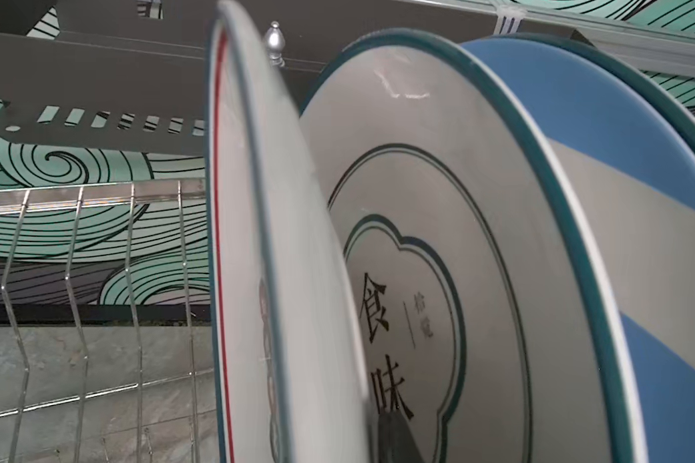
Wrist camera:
Please give the horizontal and the vertical move that line up the jaws with the white teal-rimmed plate at (x=288, y=358).
A: left 0.3 inches / up 1.3 inches B: left 0.3 inches / down 1.3 inches
A: left 0.3 inches / up 1.3 inches
